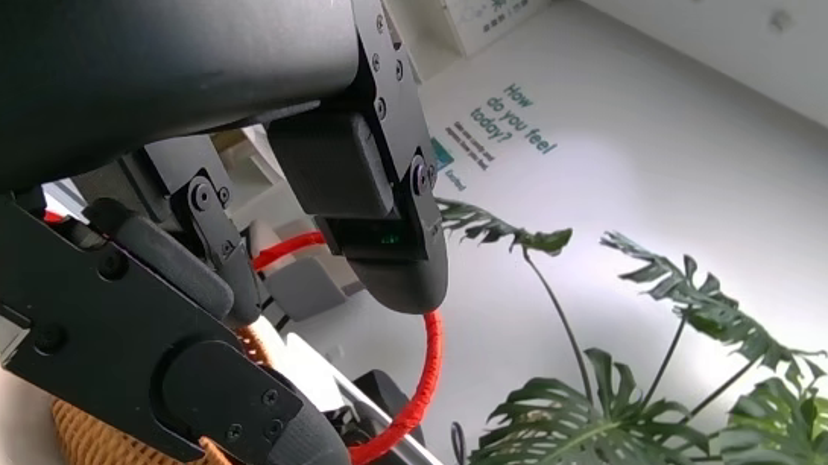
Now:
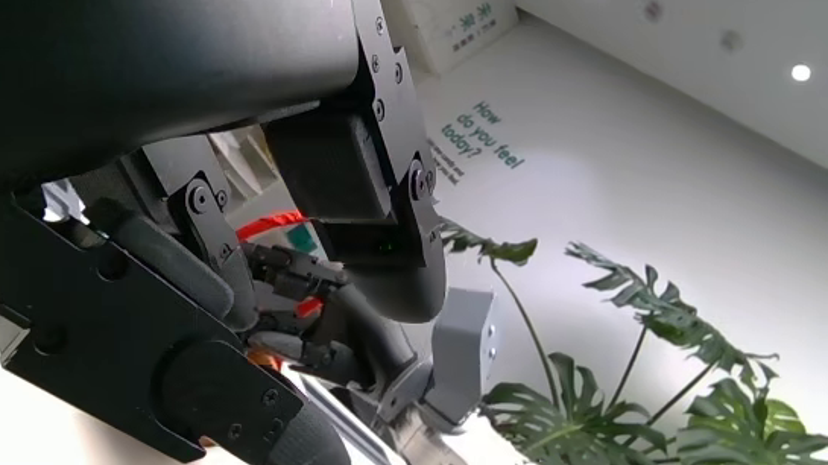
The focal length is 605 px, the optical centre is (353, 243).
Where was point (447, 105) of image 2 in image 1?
[476, 88]
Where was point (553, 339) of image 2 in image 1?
[588, 333]
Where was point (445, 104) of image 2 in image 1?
[475, 86]
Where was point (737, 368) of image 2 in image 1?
[783, 365]
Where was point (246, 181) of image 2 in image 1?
[273, 168]
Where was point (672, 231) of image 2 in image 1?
[712, 220]
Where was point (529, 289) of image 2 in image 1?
[563, 280]
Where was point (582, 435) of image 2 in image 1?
[619, 433]
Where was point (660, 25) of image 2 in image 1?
[703, 4]
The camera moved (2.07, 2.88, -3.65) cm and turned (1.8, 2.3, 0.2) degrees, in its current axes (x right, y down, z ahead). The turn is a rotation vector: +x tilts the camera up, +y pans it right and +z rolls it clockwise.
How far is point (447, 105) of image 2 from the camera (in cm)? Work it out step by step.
Same point in image 1: (476, 88)
Lens distortion: small
Without the rotation = (476, 88) rotated by (-1.8, -2.3, -0.2) degrees = (450, 109)
Shift in y = 109 − 105 = 4 px, too small to triangulate
Depth ≈ 398.1 cm
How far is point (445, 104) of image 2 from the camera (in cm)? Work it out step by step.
Same point in image 1: (475, 86)
Lens distortion: small
Without the rotation = (475, 86) rotated by (-1.8, -2.3, -0.2) degrees = (449, 107)
Shift in x = 449 − 445 = 4 px, too small to triangulate
Depth ≈ 399.1 cm
